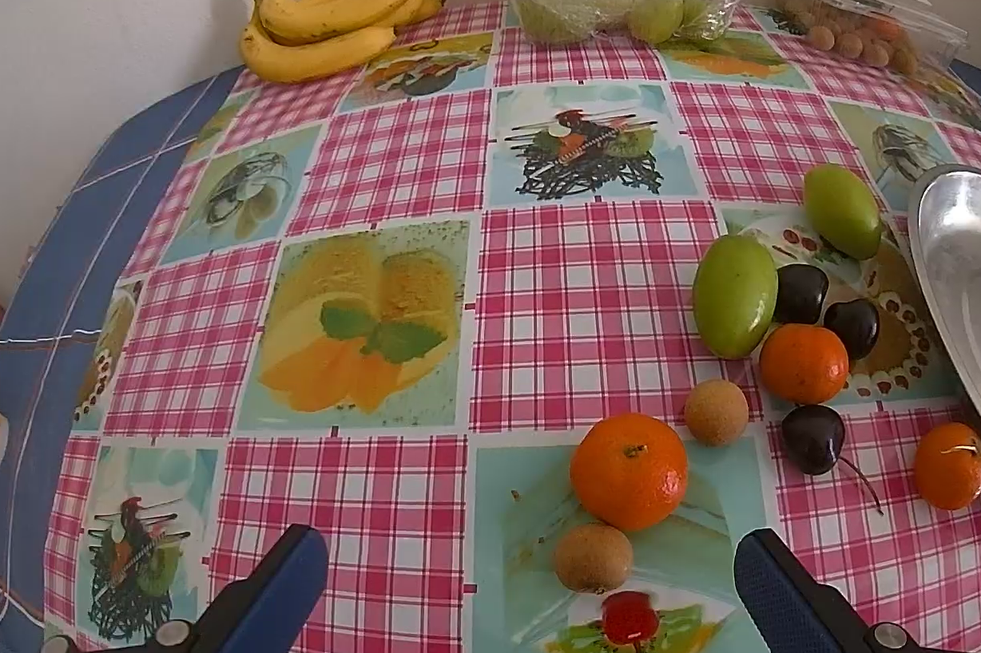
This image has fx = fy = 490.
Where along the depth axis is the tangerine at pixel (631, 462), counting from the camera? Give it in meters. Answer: roughly 0.153 m
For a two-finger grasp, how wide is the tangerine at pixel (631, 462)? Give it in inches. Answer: roughly 1.5 in
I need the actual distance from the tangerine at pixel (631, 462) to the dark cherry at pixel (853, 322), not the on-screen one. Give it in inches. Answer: roughly 4.9 in
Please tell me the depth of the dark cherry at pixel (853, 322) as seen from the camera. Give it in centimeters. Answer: roughly 17.9 cm
